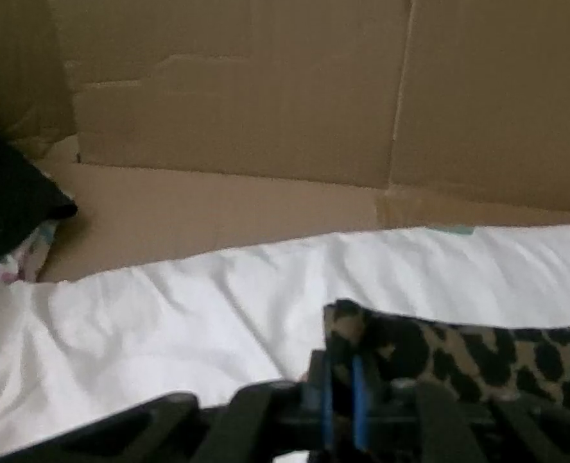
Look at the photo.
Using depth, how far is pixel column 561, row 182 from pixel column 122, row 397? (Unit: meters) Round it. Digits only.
0.38
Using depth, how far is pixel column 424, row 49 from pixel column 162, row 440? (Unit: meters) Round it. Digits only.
0.32
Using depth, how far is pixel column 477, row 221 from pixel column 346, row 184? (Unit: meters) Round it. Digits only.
0.12
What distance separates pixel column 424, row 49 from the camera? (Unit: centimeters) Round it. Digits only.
32
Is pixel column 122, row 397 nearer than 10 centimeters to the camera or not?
no
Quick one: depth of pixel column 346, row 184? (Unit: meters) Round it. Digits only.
0.42
